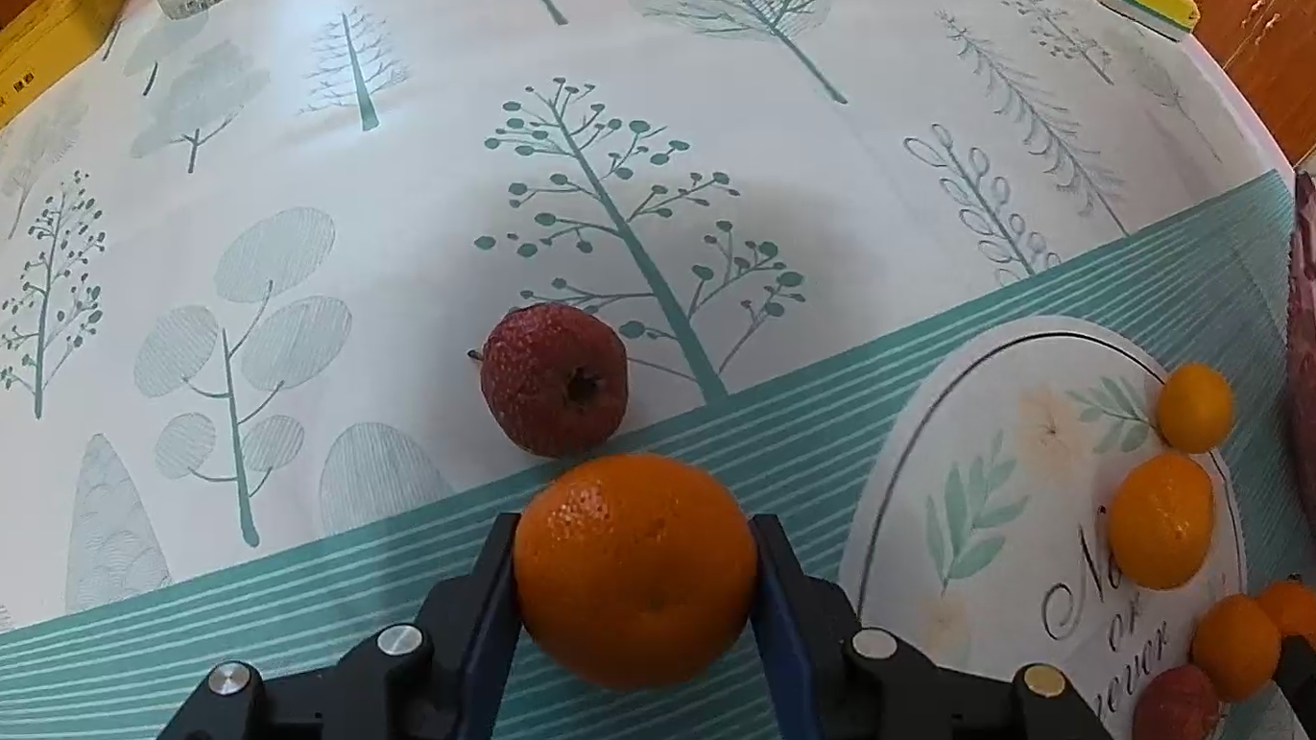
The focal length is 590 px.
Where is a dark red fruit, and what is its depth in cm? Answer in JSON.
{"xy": [554, 366], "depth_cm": 11.8}
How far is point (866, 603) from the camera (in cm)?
12.8
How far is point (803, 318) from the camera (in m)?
0.15
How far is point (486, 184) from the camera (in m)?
0.17
